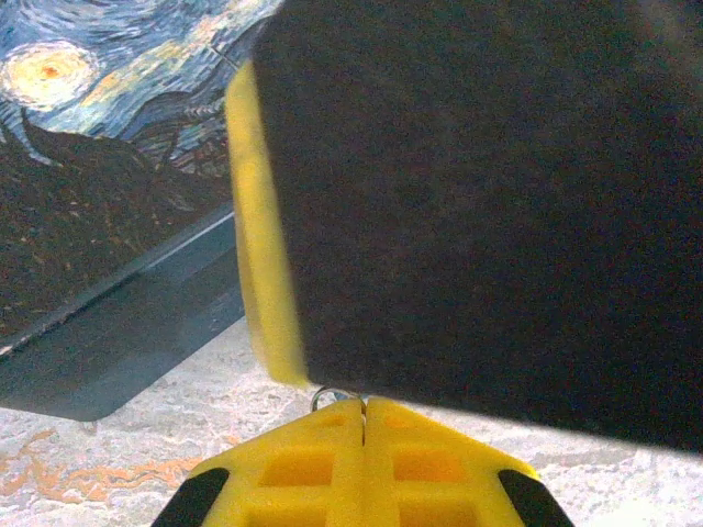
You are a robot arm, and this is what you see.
Is the point at (98,505) at less than 30cm from the camera? Answer in JSON.
Answer: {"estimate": true}
How far is the point at (658,497) from me, looking through this camera? (in centimeters) Answer in JSON.
Answer: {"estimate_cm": 15.4}
What distance separates the point at (676,464) from the camera? (in centimeters) Answer in JSON.
Answer: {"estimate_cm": 16.0}
Please give distance of the point at (168,439) from the point at (676,464). (in centimeters) Answer in JSON.
Answer: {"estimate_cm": 18.4}
How far away from the viewer does the point at (168,439) sit? (in centimeters) Answer in JSON.
Answer: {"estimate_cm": 14.3}
What's the camera's distance to the point at (223,385)? (in centimeters) Answer in JSON.
Answer: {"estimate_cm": 15.2}
The point at (649,483) — depth? (in centimeters) Answer in JSON.
Answer: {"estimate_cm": 15.6}
